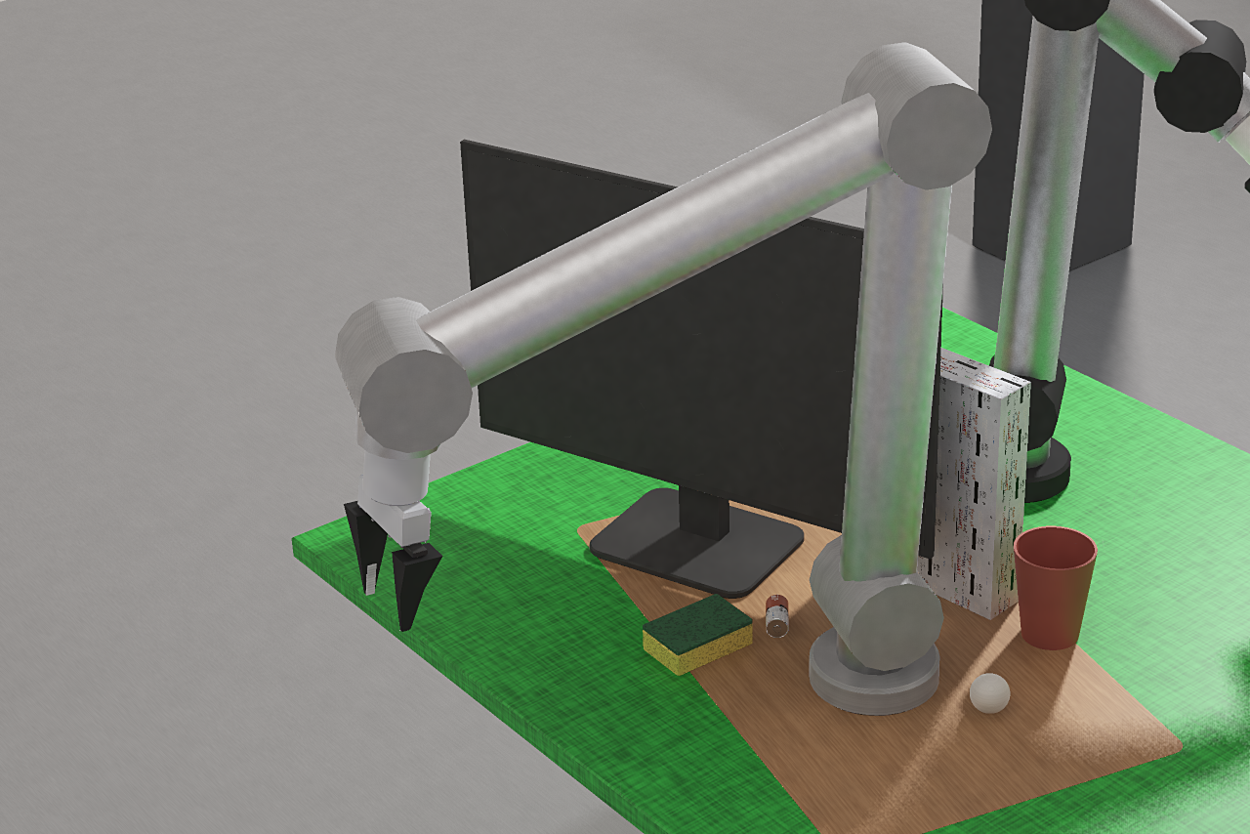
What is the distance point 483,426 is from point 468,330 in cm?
75.3

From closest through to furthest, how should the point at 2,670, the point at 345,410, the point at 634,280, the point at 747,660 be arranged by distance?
the point at 634,280, the point at 747,660, the point at 2,670, the point at 345,410

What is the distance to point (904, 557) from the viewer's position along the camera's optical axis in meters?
2.540

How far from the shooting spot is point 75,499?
4334mm

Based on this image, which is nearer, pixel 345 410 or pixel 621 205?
pixel 621 205

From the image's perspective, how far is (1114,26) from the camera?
2.699m

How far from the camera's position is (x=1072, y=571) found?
8.626 ft

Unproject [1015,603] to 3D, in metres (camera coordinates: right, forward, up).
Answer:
(0.445, 2.775, -0.212)

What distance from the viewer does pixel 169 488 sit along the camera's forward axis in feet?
14.293

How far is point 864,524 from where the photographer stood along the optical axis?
252.1 centimetres

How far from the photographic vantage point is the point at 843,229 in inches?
101.98

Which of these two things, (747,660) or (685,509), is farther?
(685,509)

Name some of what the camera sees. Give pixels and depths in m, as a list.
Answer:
- sponge (697, 634): 2.684 m
- cup (1053, 584): 2.638 m

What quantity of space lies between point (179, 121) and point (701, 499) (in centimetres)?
333.1

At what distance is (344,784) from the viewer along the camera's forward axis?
3.586 meters

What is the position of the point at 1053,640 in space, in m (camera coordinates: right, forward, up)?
(0.473, 2.684, -0.246)

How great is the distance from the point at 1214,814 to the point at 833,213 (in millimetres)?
2986

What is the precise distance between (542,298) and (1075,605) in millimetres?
761
